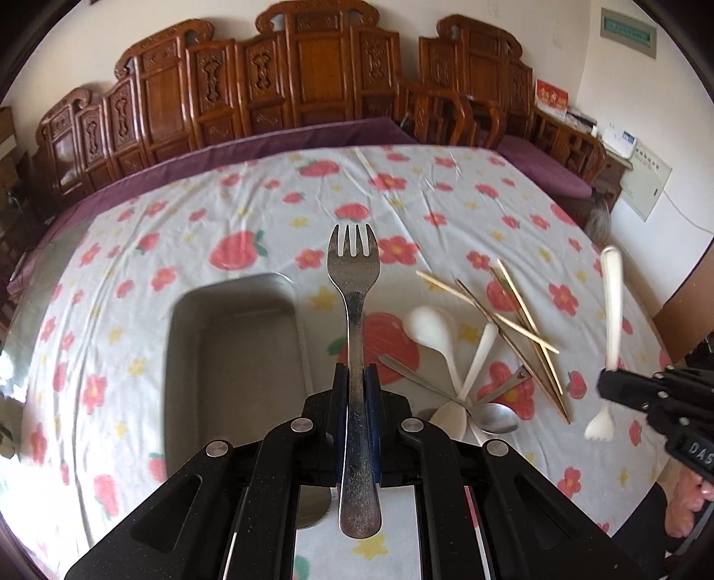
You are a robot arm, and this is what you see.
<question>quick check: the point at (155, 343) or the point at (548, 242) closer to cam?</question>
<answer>the point at (155, 343)</answer>
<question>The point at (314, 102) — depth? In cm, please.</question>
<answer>approx. 92.1 centimeters</answer>
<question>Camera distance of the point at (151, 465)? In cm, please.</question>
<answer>approx. 17.1 centimeters</answer>
